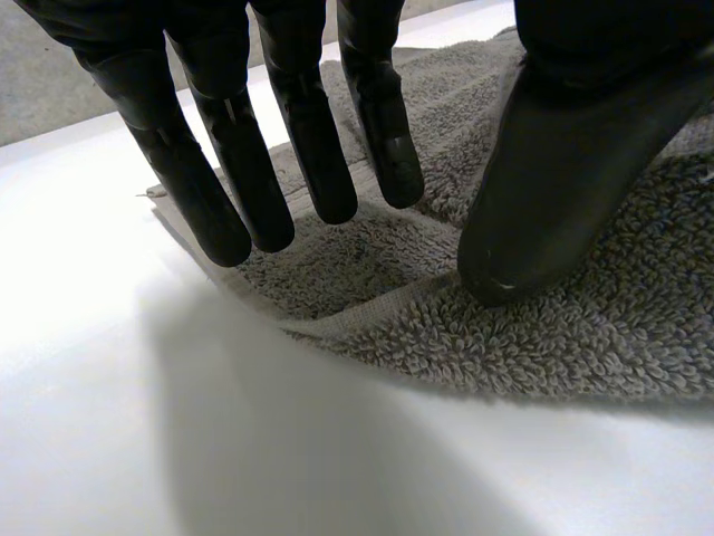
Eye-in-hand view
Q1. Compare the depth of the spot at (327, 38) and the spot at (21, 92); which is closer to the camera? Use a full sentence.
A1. When the spot at (327, 38) and the spot at (21, 92) are compared by distance to the camera, the closer is the spot at (21, 92).

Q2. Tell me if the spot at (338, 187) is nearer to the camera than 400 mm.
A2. yep

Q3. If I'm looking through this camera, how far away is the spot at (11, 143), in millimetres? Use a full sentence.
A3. The z-distance from the camera to the spot at (11, 143) is 543 mm.

